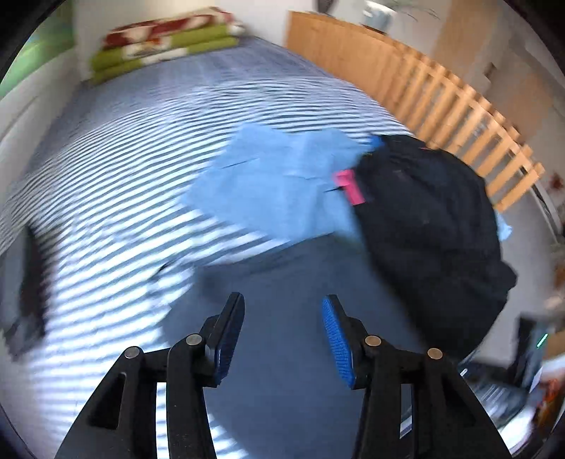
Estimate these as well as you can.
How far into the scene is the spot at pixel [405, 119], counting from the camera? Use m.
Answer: Roughly 0.564 meters from the viewpoint.
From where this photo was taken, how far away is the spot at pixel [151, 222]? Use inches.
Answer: 13.4 inches from the camera.
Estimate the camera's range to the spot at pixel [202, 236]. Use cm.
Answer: About 34.0 centimeters from the camera.
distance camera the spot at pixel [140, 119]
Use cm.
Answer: The spot at pixel [140, 119] sits about 49.1 centimeters away.
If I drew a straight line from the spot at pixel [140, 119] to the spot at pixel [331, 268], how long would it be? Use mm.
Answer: They're about 680 millimeters apart.
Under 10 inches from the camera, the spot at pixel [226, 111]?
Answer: No.
